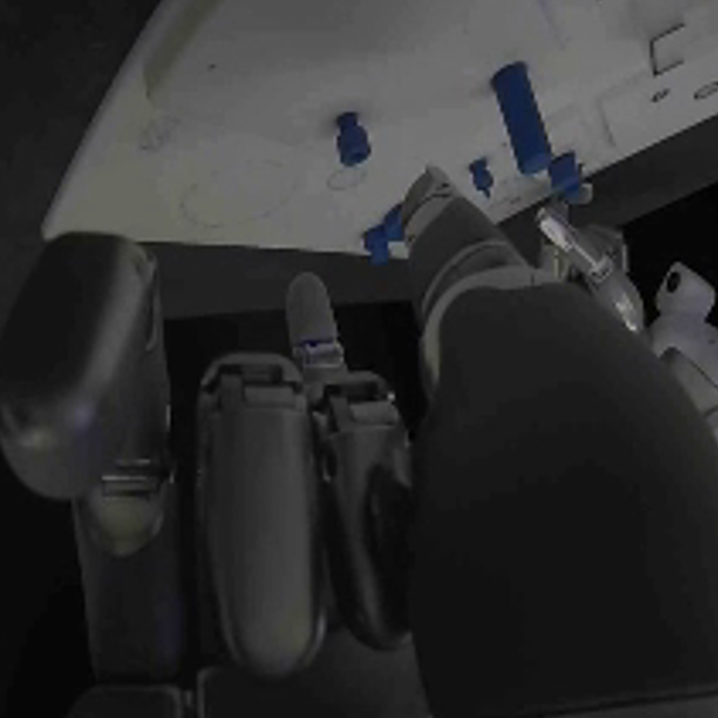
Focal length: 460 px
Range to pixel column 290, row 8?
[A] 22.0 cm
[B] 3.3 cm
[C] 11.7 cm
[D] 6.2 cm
[C] 11.7 cm
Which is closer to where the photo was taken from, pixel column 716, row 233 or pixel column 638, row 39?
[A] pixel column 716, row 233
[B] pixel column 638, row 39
[B] pixel column 638, row 39
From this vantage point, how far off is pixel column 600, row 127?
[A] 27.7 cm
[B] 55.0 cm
[A] 27.7 cm
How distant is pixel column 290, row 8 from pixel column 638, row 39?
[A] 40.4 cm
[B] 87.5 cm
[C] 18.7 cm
[C] 18.7 cm
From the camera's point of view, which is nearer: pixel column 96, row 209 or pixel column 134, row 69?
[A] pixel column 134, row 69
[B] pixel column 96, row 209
[A] pixel column 134, row 69
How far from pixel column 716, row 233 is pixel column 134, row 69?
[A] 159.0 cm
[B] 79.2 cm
[A] 159.0 cm
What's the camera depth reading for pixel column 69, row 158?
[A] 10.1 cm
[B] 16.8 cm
[B] 16.8 cm
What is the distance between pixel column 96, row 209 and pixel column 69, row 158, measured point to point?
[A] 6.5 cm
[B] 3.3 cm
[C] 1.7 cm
[B] 3.3 cm
